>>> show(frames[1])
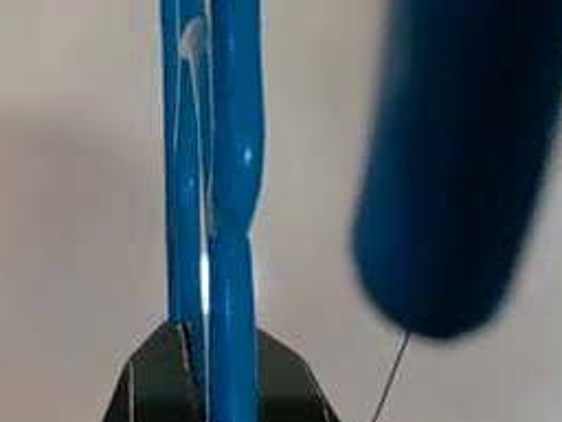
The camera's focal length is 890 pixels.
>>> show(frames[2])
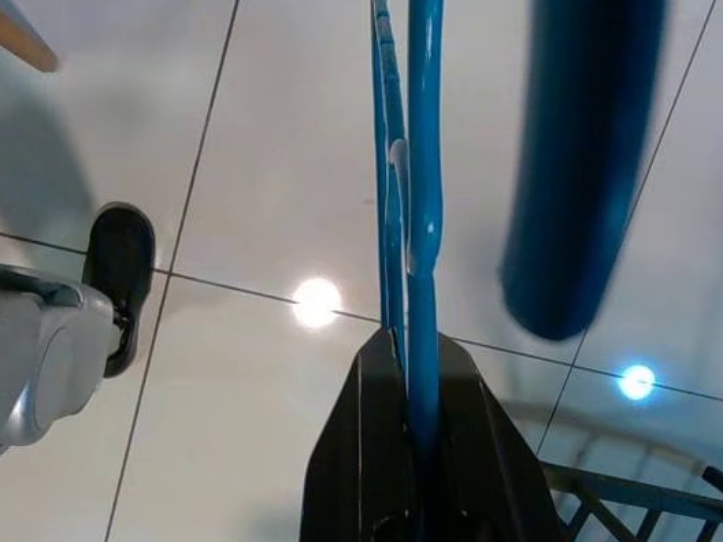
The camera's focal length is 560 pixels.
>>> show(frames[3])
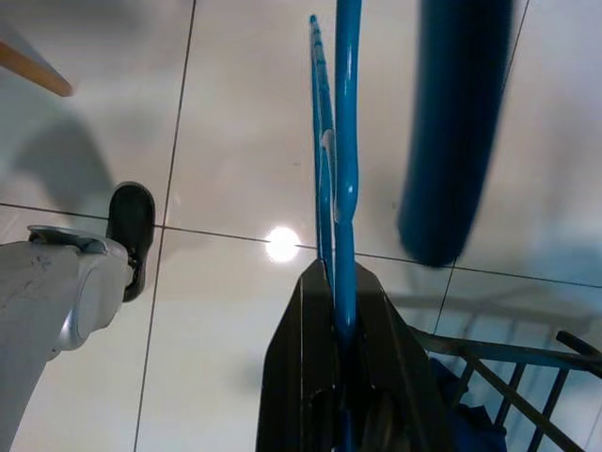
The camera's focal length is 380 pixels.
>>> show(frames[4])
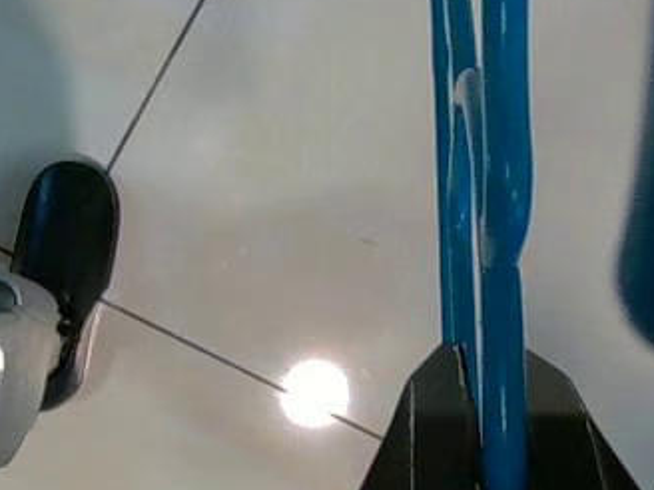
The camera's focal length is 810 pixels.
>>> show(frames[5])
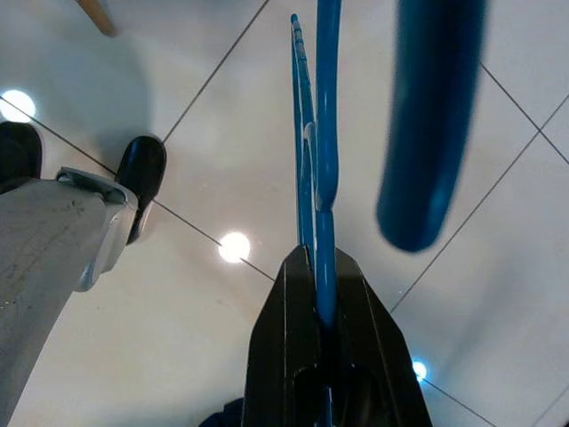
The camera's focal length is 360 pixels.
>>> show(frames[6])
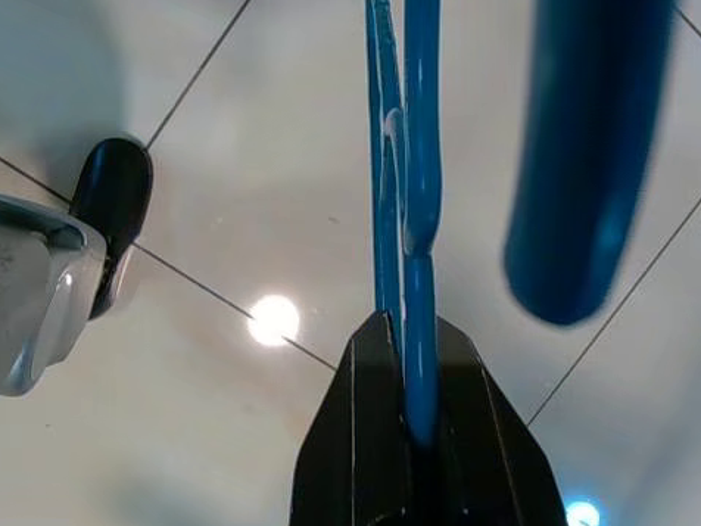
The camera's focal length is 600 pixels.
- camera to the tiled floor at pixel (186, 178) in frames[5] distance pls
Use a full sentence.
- The distance from the camera to the tiled floor at pixel (186, 178) in frames[5] is 624 mm.
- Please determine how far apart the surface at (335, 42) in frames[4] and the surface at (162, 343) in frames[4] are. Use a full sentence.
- The distance separating the surface at (335, 42) in frames[4] and the surface at (162, 343) in frames[4] is roughly 271 mm.
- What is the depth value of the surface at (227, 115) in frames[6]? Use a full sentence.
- The camera's distance to the surface at (227, 115) in frames[6] comes out to 608 mm.
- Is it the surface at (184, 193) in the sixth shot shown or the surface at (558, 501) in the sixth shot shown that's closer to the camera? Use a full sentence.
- Depth-wise, of the surface at (184, 193) in the sixth shot shown and the surface at (558, 501) in the sixth shot shown, the nearer is the surface at (558, 501) in the sixth shot shown.
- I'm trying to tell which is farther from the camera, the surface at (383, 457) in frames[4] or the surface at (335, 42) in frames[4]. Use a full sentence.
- In terms of distance to the camera, between the surface at (383, 457) in frames[4] and the surface at (335, 42) in frames[4] the larger belongs to the surface at (335, 42) in frames[4].
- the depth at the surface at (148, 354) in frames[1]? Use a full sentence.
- The camera is separated from the surface at (148, 354) in frames[1] by 90 mm.
